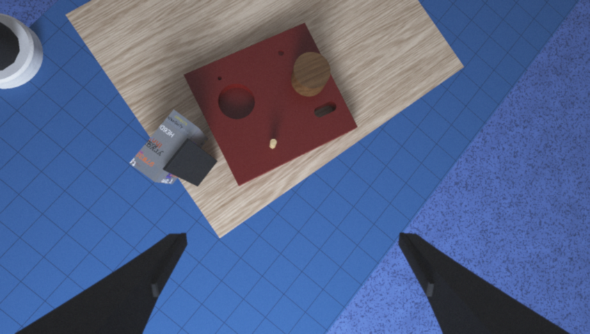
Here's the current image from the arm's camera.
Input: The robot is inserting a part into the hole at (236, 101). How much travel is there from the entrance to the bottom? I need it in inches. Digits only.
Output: 0.6
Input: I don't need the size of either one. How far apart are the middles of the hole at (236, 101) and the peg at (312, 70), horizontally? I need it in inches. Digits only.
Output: 3.9
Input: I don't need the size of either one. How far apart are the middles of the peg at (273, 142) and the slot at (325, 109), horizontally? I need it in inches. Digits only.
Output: 3.4
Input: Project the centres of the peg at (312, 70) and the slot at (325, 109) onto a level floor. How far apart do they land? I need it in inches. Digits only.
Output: 1.8
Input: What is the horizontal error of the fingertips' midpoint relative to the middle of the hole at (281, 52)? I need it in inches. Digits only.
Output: 8.2
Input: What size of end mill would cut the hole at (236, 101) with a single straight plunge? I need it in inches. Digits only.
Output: 1.9
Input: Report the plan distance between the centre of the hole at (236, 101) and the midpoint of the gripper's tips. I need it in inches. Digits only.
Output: 5.7
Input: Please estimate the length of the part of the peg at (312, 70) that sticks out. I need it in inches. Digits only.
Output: 1.3
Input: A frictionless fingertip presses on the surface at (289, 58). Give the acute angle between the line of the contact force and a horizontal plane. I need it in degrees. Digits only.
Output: 90
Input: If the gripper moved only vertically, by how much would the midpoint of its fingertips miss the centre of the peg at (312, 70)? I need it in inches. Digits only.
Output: 7.1
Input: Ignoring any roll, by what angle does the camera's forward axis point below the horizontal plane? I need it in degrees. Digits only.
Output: 82
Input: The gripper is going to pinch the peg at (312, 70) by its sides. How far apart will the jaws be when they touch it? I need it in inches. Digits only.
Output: 1.8
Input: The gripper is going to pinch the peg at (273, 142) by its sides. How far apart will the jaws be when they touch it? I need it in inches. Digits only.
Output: 0.3
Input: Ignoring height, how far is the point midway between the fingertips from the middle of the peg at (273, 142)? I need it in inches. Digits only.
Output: 3.2
